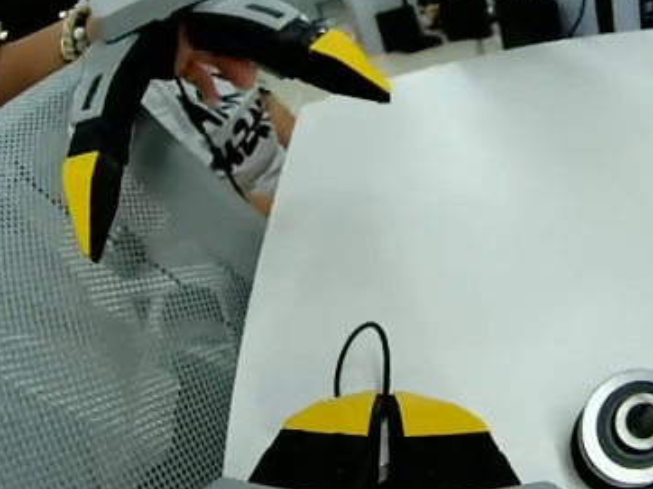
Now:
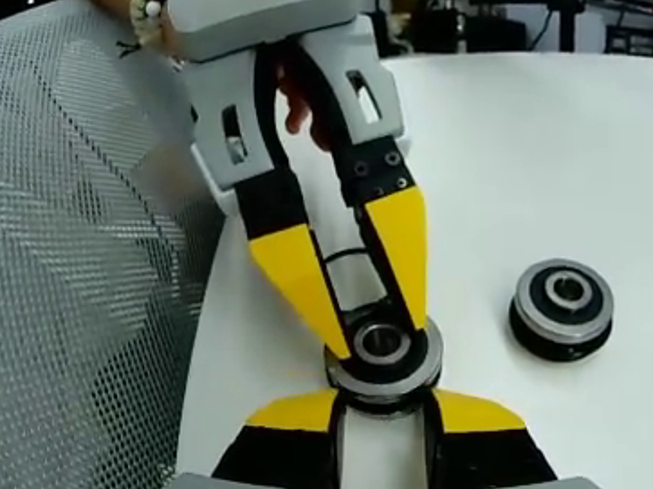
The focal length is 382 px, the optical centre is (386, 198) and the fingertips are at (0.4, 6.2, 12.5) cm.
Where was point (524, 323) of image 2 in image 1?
[588, 468]
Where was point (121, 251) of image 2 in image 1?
[136, 369]
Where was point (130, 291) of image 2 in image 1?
[152, 410]
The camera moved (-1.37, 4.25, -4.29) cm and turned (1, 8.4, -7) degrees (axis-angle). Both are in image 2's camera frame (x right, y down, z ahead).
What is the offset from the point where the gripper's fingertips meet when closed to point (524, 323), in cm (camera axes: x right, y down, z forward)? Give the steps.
Same point in image 1: (588, 468)
Lens distortion: too large to triangulate
Estimated depth ~ 13.2 cm
Right of the camera ~ 5.2 cm
Down from the camera ~ 4.7 cm
Offset = (right, down, depth) - fingertips = (5.2, 4.7, 13.2) - (0.4, 6.2, 12.5) = (4.8, -1.5, 0.7) cm
Is that point where the fingertips would close? maybe
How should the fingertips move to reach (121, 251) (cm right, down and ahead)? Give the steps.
Same point in image 1: (136, 369)
Lens distortion: too large to triangulate
Estimated depth ~ 16.0 cm
Right of the camera ~ -13.6 cm
Down from the camera ~ 2.7 cm
Offset = (right, down, depth) - fingertips = (-13.6, 2.7, 16.0) - (0.4, 6.2, 12.5) = (-14.0, -3.5, 3.5) cm
Is that point where the fingertips would close? no
